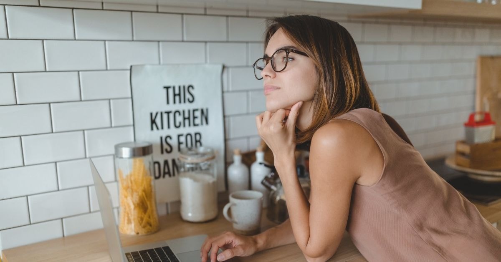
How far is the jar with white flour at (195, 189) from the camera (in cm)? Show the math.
Endpoints: (196, 147), (199, 222)
Actual size ≈ 23.9 cm
Size in pixels = √((199 - 196)² + (222 - 147)²) = 75 px
Focal length ≈ 400 px
Distance = focal length · actual size / size in pixels = 400 · 23.9 / 75 = 127.5 cm
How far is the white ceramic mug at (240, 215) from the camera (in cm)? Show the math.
Endpoints: (245, 190), (245, 234)
Actual size ≈ 13.1 cm
Size in pixels = 234 - 190 = 44 px
Distance = focal length · actual size / size in pixels = 400 · 13.1 / 44 = 119.1 cm
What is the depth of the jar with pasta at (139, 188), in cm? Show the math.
Endpoints: (133, 141), (139, 235)
Actual size ≈ 27.6 cm
Size in pixels = √((139 - 133)² + (235 - 141)²) = 94 px
Distance = focal length · actual size / size in pixels = 400 · 27.6 / 94 = 117.4 cm
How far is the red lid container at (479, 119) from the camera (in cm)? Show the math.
Endpoints: (464, 124), (494, 122)
Actual size ≈ 13.9 cm
Size in pixels = √((494 - 464)² + (124 - 122)²) = 30 px
Distance = focal length · actual size / size in pixels = 400 · 13.9 / 30 = 185.3 cm
